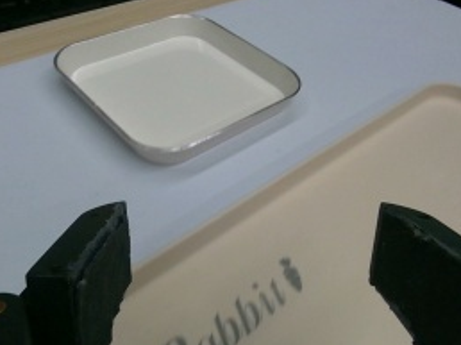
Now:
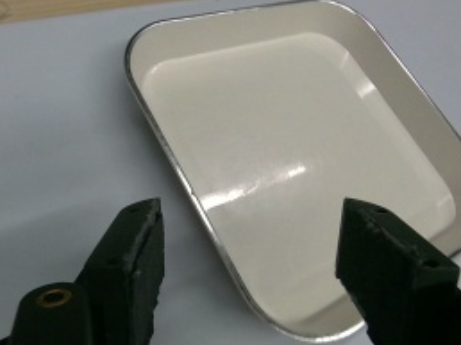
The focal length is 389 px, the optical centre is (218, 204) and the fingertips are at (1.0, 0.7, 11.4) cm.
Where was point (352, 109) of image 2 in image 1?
[215, 69]
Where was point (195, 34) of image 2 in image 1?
[98, 48]
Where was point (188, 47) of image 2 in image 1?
[96, 57]
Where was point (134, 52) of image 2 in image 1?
[61, 62]
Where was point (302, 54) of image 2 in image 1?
[174, 50]
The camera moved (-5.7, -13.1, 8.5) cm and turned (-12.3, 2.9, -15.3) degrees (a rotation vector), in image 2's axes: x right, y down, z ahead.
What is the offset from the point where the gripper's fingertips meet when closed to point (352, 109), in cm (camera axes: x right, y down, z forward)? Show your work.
In image 1: (215, 69)
Lens distortion: small
Corrected for the turn = (215, 69) rotated by (12.3, -2.9, 15.3) degrees = (246, -31)
Parallax in y = -31 - 109 = -140 px
Pixels from centre = -31 - 204 = -235 px
Depth = (focal length * move down - pixels from centre * move ahead) / parallax = (389 * (-13.1) - (-235) * 8.5) / (-140) = (-5095.9 - (-1997.5)) / (-140) = -3098.4 / (-140) = 22.1 cm
Right of the camera = (x - centre x) * depth / focal length = (352 - 218) * 22.1 / 389 = 7.6 cm
Down from the camera = (y - centre y) * depth / focal length = (109 - 204) * 22.1 / 389 = -5.4 cm
From the fingertips = (right, down, depth) - fingertips = (7.6, -5.4, 22.1) - (1.0, 0.7, 11.4) = (6.6, -6.1, 10.7) cm
Would the fingertips close on that exact spot? no
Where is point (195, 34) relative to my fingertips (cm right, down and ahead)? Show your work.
In image 1: (98, 48)
Lens distortion: small
Corrected for the turn = (98, 48) rotated by (12.3, -2.9, 15.3) degrees = (124, -97)
Parallax in y = -97 - 34 = -131 px
Pixels from centre = -97 - 204 = -301 px
Depth = (focal length * move down - pixels from centre * move ahead) / parallax = (389 * (-13.1) - (-301) * 8.5) / (-131) = (-5095.9 - (-2558.5)) / (-131) = -2537.4 / (-131) = 19.4 cm
Right of the camera = (x - centre x) * depth / focal length = (195 - 218) * 19.4 / 389 = -1.1 cm
Down from the camera = (y - centre y) * depth / focal length = (34 - 204) * 19.4 / 389 = -8.5 cm
From the fingertips = (right, down, depth) - fingertips = (-1.1, -8.5, 19.4) - (1.0, 0.7, 11.4) = (-2.1, -9.2, 8.0) cm
Would the fingertips close on that exact spot? no
